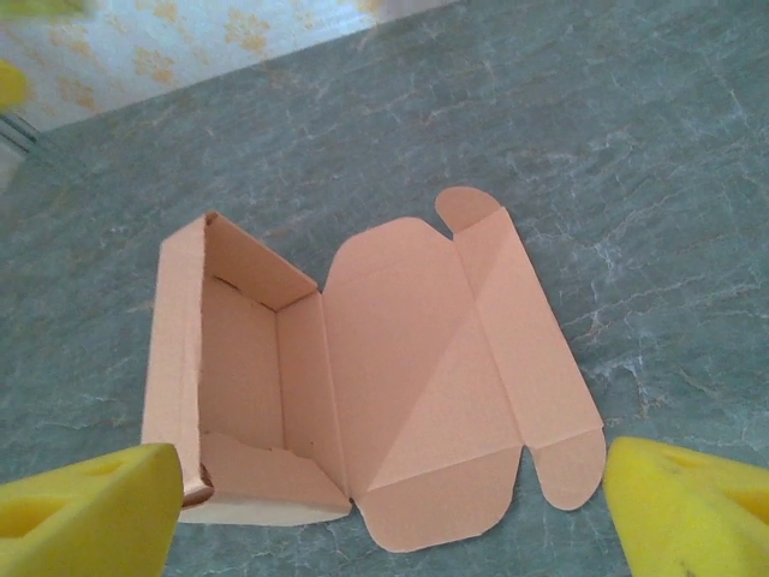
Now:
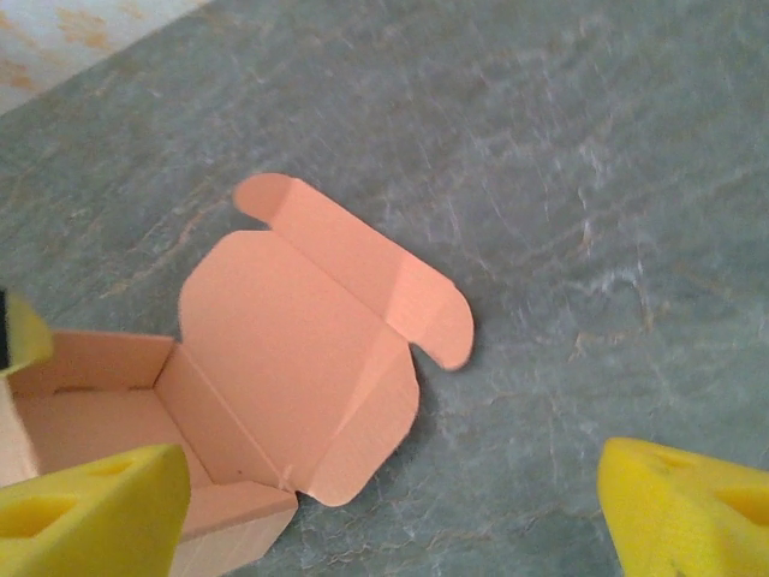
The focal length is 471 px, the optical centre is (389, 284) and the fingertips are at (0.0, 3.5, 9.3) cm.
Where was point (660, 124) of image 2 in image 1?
[668, 235]
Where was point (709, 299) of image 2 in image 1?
[700, 398]
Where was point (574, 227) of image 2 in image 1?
[585, 315]
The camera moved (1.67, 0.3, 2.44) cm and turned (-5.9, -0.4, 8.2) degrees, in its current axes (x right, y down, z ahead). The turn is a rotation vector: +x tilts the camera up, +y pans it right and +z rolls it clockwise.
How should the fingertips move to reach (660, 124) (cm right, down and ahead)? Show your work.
In image 1: (668, 235)
Lens distortion: small
Corrected for the turn = (668, 235) rotated by (5.9, 0.4, -8.2) degrees = (665, 144)
Shift in y = 144 - 124 = 20 px
Pixels from centre = 144 - 284 = -140 px
Depth = (focal length * move down - pixels from centre * move ahead) / shift = (471 * 0.3 - (-140) * 2.44) / 20 = (141.3 - (-341.6)) / 20 = 482.9 / 20 = 24.1 cm
Right of the camera ≈ 14.0 cm
Down from the camera ≈ -8.3 cm
Offset = (right, down, depth) - fingertips = (14.0, -8.3, 24.1) - (0.0, 3.5, 9.3) = (14.0, -11.8, 14.8) cm
Is that point where the fingertips would close? no
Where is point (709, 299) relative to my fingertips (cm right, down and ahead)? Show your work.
In image 1: (700, 398)
Lens distortion: small
Corrected for the turn = (700, 398) rotated by (5.9, 0.4, -8.2) degrees = (710, 303)
Shift in y = 303 - 299 = 4 px, too small to triangulate
Estimated depth ≈ 19.9 cm
Right of the camera ≈ 13.7 cm
Down from the camera ≈ 0.7 cm
Offset = (right, down, depth) - fingertips = (13.7, 0.7, 19.9) - (0.0, 3.5, 9.3) = (13.7, -2.8, 10.6) cm
Is that point where the fingertips would close? no
